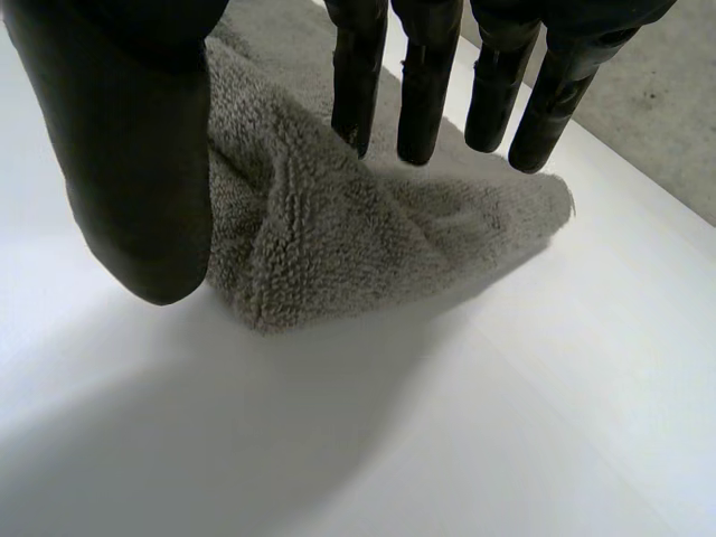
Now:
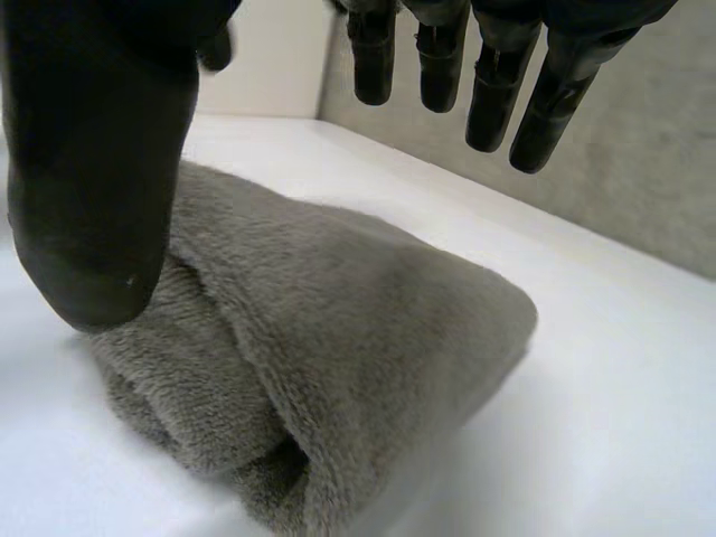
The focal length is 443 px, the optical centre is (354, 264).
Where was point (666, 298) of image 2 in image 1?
[570, 150]
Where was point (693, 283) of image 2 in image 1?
[599, 149]
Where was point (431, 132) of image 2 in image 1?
out of view
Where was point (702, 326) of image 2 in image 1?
[591, 176]
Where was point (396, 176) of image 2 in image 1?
out of view
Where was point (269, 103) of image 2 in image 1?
out of view
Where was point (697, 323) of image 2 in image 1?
[588, 174]
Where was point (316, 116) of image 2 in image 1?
out of view
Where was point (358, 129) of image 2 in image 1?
out of view
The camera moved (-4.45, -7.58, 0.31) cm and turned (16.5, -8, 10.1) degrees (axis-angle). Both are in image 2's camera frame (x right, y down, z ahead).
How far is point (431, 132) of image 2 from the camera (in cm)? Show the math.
In image 1: out of view, so can't triangulate
Depth by eye ≈ 83.3 cm
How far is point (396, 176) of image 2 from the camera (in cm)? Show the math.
In image 1: out of view, so can't triangulate
Depth by eye ≈ 71.6 cm
